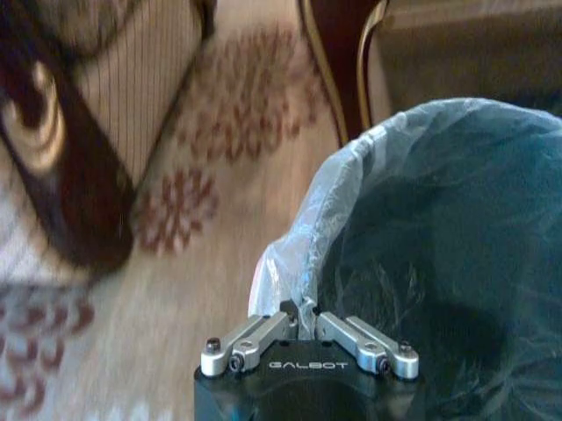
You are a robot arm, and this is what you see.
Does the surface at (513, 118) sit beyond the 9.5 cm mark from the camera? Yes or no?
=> yes
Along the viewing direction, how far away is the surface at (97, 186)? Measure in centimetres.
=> roughly 54.4 cm
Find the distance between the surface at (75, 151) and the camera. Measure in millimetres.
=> roughly 485 mm
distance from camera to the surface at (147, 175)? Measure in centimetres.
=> roughly 77.3 cm
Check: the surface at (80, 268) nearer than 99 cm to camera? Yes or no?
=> yes
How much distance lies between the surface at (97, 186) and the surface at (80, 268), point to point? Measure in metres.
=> roughly 0.122 m
